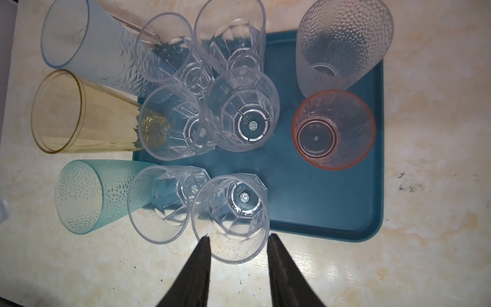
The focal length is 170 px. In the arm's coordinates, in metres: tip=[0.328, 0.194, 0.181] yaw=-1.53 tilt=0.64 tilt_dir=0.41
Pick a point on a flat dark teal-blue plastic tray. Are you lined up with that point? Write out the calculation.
Flat dark teal-blue plastic tray: pixel (319, 198)
Going straight down, the gripper lands at: (270, 199)
Offset right in the picture ≈ 0.068 m
Offset up in the picture ≈ 0.004 m
Picture right, in the arm's axes = (cos(yaw), sin(yaw)) = (cos(-1.53), sin(-1.53)) = (0.041, -0.999)
Picture up, in the arm's axes = (-sin(yaw), cos(yaw)) = (0.999, 0.041)
Move = offset right × picture right + offset up × picture up = 0.068 × (0.041, -0.999) + 0.004 × (0.999, 0.041) = (0.007, -0.068) m
Goal = tip + move = (0.328, 0.194) + (0.007, -0.068) = (0.335, 0.126) m
Distance to move = √(0.007² + (-0.068)²) = 0.068 m
Lined up (within 0.02 m)? 0.068 ≥ 0.02, so no
